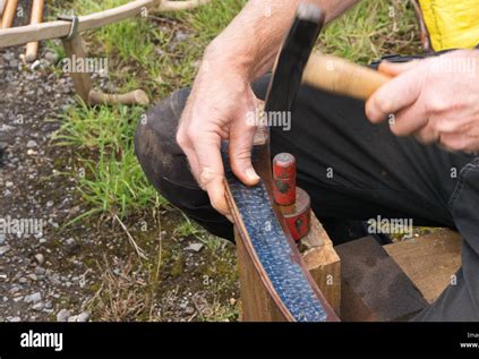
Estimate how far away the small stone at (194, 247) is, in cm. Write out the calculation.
Opposite edges: (184, 247), (202, 248)
Actual size ≈ 6.2 cm
Apparent size = √((202 − 184)² + (248 − 247)²) = 18 px
Focal length ≈ 780 px
Distance = focal length × actual size ÷ apparent size = 780 × 6.2 ÷ 18 = 268.7 cm
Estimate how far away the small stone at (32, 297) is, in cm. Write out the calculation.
Opposite edges: (24, 301), (41, 295)
Actual size ≈ 5.6 cm
Apparent size = √((41 − 24)² + (301 − 295)²) = 18 px
Distance = focal length × actual size ÷ apparent size = 780 × 5.6 ÷ 18 = 242.7 cm
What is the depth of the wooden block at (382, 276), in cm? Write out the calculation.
Opposite edges: (340, 303), (427, 303)
Actual size ≈ 18.8 cm
Apparent size = 427 − 340 = 87 px
Distance = focal length × actual size ÷ apparent size = 780 × 18.8 ÷ 87 = 168.6 cm
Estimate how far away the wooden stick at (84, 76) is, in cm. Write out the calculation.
Opposite edges: (66, 37), (143, 105)
Actual size ≈ 40.1 cm
Apparent size = √((143 − 66)² + (105 − 37)²) = 103 px
Distance = focal length × actual size ÷ apparent size = 780 × 40.1 ÷ 103 = 303.7 cm
